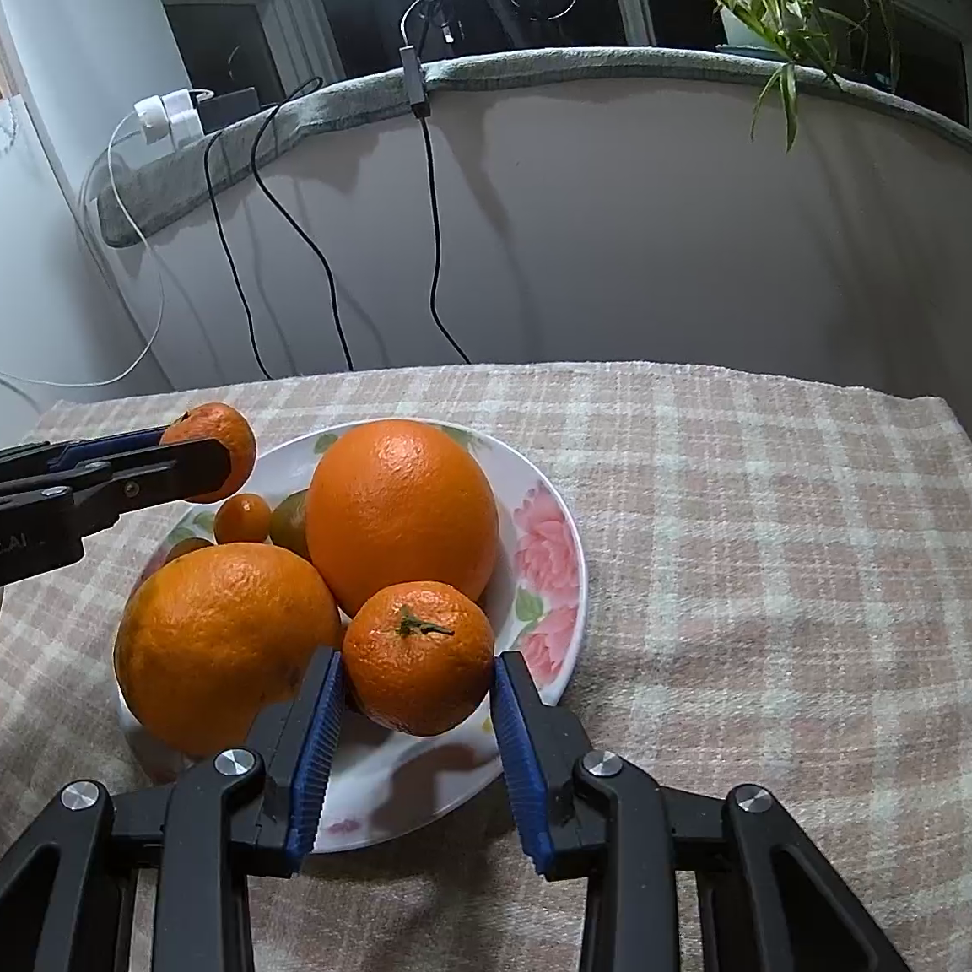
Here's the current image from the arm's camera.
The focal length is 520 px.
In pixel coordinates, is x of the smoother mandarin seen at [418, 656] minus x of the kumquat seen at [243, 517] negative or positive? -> positive
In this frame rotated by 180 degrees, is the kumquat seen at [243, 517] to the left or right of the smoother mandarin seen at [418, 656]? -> right
